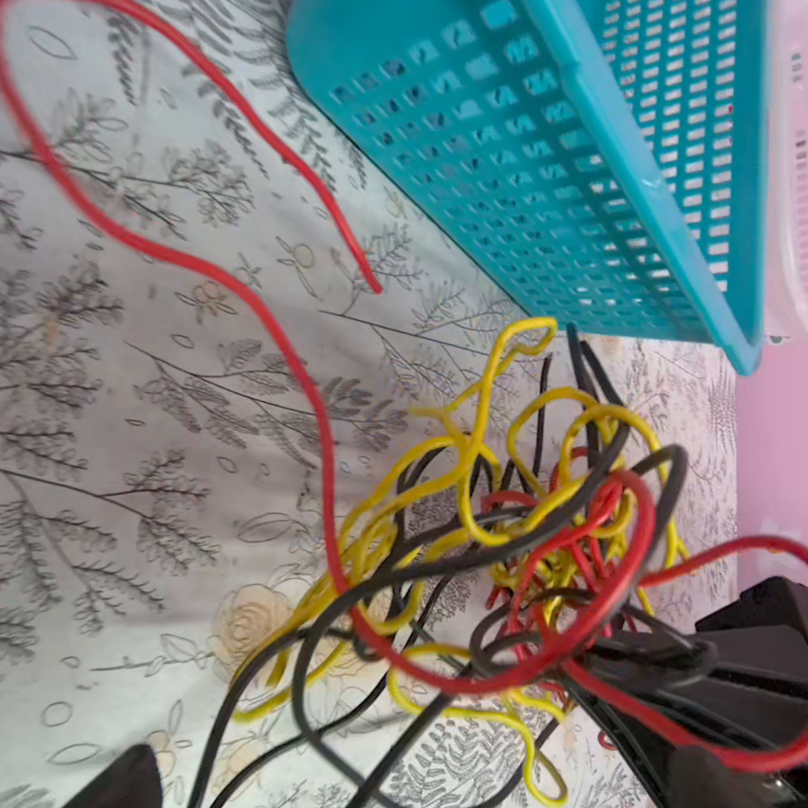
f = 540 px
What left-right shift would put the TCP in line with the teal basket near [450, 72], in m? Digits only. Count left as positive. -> -0.011
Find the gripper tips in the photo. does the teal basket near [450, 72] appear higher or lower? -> higher
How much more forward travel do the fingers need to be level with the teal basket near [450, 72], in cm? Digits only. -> 12.6
